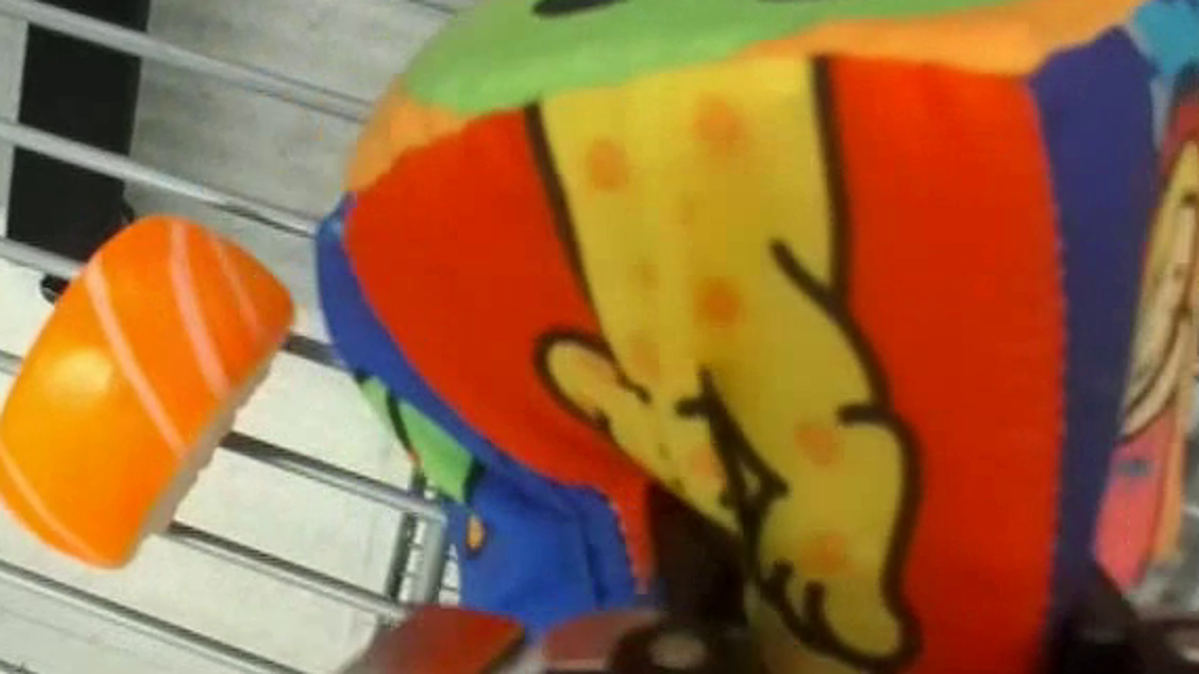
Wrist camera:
Along its longest axis, the orange sushi toy seen at column 141, row 389 measures 2.1 in.
The real-world width of the orange sushi toy seen at column 141, row 389 is close to 1.2 in.
The camera is separated from the orange sushi toy seen at column 141, row 389 by 8.9 in.
